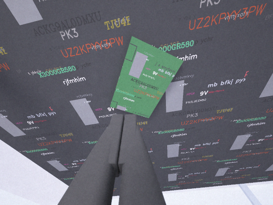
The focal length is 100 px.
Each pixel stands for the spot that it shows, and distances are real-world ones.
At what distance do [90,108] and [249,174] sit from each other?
1002mm

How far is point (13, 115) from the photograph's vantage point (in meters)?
0.320

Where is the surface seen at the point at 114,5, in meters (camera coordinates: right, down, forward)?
(-0.041, -0.184, 0.187)

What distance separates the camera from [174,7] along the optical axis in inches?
7.48

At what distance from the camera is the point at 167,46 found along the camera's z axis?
22.6 cm

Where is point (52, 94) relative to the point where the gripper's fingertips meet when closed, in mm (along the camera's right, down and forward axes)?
(-230, -41, 195)

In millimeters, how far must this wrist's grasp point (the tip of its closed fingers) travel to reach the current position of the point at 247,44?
337

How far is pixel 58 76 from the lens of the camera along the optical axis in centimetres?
25.6

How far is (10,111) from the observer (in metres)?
0.312

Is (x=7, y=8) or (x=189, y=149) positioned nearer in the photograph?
(x=7, y=8)

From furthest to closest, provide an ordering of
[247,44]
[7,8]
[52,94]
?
1. [52,94]
2. [247,44]
3. [7,8]

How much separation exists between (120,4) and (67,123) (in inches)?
14.60

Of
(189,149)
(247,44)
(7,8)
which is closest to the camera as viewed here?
(7,8)

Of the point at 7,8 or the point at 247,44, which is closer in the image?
the point at 7,8

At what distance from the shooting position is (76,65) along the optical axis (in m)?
0.243

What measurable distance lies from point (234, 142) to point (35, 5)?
75.3 centimetres

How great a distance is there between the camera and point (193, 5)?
7.45 inches

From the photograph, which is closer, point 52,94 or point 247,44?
point 247,44

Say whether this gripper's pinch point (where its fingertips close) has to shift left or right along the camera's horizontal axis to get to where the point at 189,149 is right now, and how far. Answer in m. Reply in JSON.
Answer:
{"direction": "right", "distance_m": 0.251}

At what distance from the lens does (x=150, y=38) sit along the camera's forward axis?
217 millimetres

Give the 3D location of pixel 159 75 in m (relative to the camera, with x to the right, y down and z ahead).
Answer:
(0.058, -0.067, 0.245)

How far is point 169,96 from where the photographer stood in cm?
29.7

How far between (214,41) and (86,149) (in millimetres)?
562

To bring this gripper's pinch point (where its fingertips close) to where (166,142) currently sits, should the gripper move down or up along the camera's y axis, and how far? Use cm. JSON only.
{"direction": "down", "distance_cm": 15.2}

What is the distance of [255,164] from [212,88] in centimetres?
63.2

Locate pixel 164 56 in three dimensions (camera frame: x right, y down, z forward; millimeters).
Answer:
(63, -104, 221)

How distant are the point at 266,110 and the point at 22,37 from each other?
722mm
